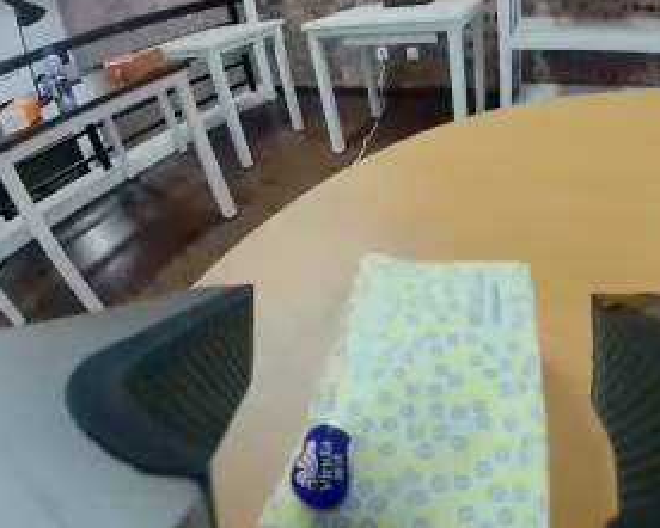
What's the depth of point (548,56) in this frame, in m?

1.54 meters

depth from camera for point (491,163)
Give it in m.

0.34 meters

Tell me how far it is between point (288,84) and point (402,10). Give it in m.

0.94 meters

Tell me how far it is between point (548,56) and point (642,170). Give it in m.

1.89 meters

How distant is point (491,163) from point (130,256), in m?

1.74 meters

